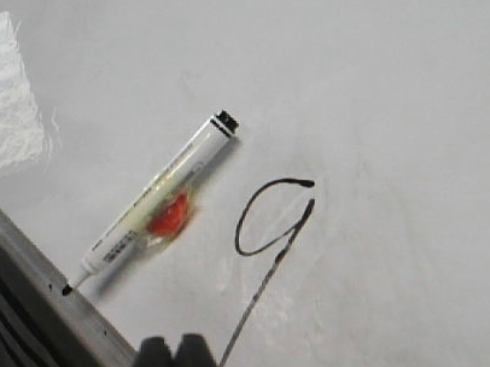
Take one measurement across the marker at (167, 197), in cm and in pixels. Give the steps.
True size: about 11.1 cm
Endpoints: (101, 270), (236, 122)
Apparent size = sqrt((236 - 101)^2 + (270 - 122)^2) = 200 px
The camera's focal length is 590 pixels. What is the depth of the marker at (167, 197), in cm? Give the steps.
Depth = focal length * true size / apparent size = 590 * 11.1 / 200 = 32.7 cm
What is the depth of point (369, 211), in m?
0.265
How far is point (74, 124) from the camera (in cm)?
43.2
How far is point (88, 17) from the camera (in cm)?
47.0
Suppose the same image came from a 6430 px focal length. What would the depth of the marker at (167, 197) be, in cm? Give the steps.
Depth = focal length * true size / apparent size = 6430 * 11.1 / 200 = 356.9 cm
